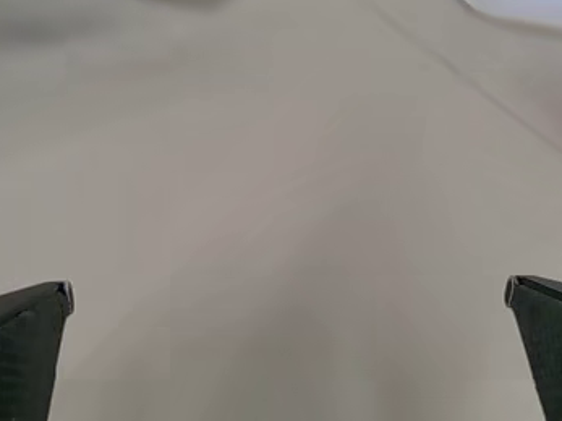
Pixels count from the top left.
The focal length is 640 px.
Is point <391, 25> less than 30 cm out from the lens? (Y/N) N
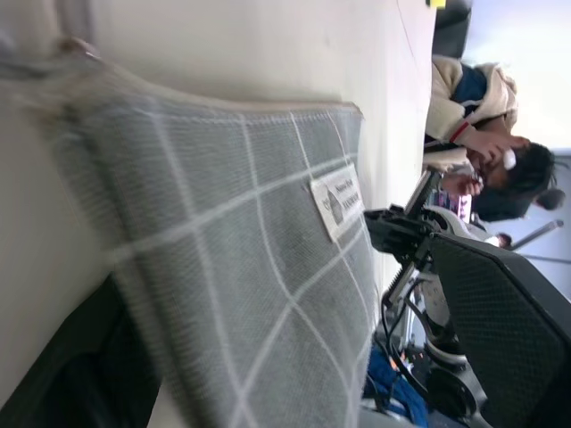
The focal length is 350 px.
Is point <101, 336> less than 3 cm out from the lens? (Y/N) N
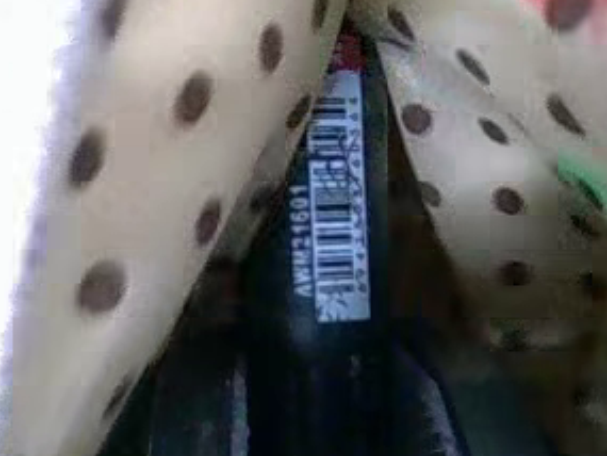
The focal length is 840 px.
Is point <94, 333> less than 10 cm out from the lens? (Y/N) Y
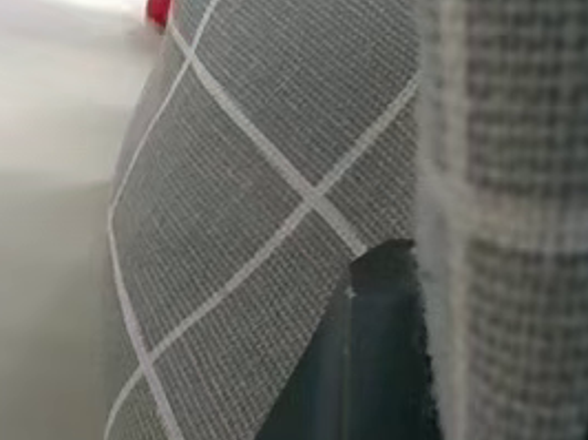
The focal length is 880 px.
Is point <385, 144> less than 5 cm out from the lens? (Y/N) N
